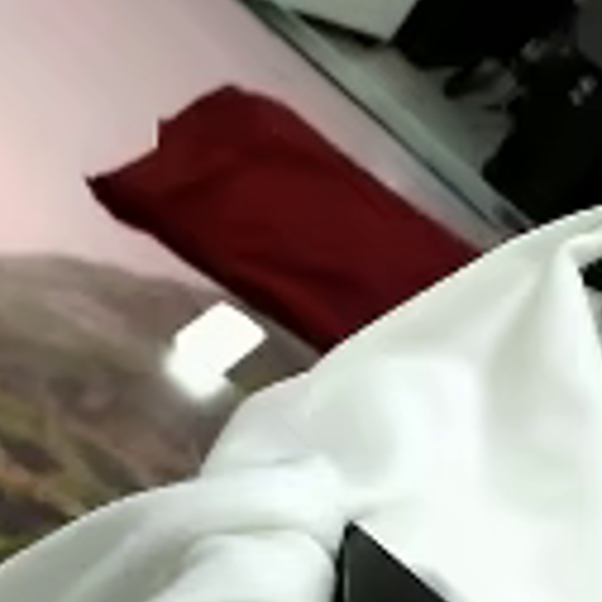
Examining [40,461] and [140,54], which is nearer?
[40,461]

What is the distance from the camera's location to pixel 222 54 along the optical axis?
109.4cm

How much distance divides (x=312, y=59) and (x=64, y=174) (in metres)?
0.39

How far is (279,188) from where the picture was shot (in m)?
0.98

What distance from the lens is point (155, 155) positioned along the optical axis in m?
0.94

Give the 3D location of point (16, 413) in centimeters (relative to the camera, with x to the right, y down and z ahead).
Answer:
(-17.8, 7.0, 71.8)

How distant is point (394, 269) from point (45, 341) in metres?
0.33

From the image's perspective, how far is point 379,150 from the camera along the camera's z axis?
1115mm

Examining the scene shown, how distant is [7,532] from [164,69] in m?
0.51

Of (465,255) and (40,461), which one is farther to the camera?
(465,255)

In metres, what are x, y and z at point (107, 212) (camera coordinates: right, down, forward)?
(-0.146, -0.067, 0.879)

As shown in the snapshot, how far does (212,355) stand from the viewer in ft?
2.75

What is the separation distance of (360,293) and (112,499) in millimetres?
311

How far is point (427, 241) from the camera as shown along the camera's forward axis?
102.8 centimetres

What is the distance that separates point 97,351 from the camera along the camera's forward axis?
78.4 cm

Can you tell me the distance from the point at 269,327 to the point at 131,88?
25.6 centimetres

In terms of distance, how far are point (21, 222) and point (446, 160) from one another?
500 mm

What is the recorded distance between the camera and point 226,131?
100.2cm

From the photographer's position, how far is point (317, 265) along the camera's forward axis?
3.075 ft

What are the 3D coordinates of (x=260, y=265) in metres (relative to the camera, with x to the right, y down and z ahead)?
(-0.032, -0.028, 0.909)
